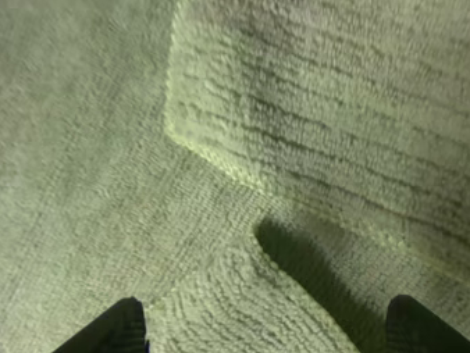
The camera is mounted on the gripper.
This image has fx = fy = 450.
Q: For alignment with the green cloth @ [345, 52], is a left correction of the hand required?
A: No
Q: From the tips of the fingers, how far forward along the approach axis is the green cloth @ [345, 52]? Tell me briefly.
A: The approach-axis offset between the TCP and the green cloth @ [345, 52] is 5.3 centimeters.
